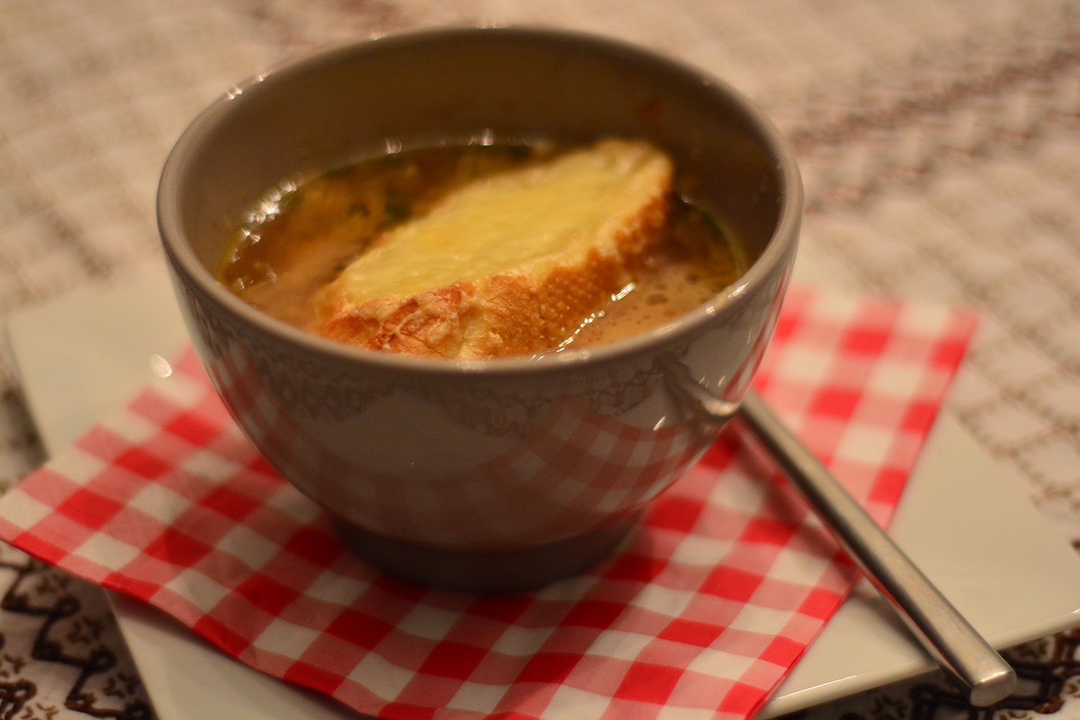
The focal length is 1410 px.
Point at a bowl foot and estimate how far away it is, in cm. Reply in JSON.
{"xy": [486, 564], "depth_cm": 31.2}
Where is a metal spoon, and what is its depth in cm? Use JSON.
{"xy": [885, 562], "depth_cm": 30.7}
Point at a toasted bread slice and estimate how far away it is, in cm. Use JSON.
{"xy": [507, 259], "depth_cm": 32.1}
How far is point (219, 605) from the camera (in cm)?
30.6
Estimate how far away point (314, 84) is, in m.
0.36
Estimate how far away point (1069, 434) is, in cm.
39.3
